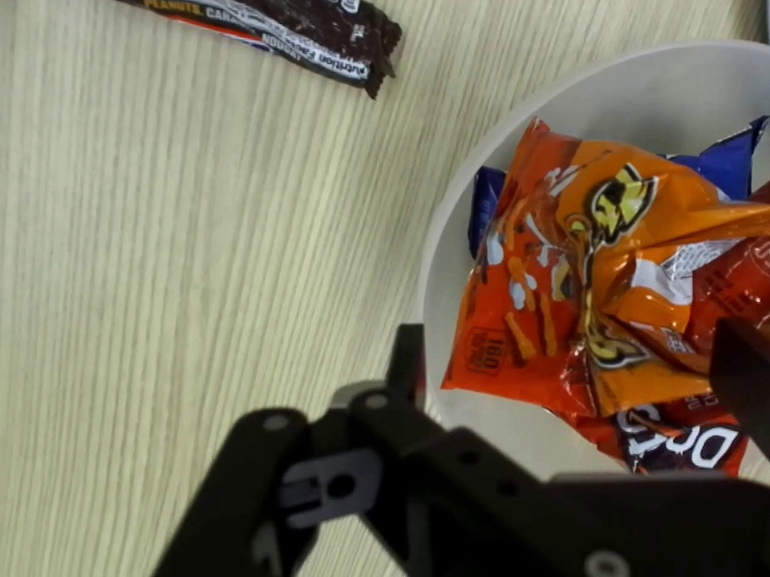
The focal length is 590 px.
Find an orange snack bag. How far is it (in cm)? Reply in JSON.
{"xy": [603, 205], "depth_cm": 19.2}
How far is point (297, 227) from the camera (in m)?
0.289
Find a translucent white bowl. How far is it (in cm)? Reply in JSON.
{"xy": [674, 94], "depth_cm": 25.2}
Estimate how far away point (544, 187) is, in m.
0.207
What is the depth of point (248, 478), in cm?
9.6
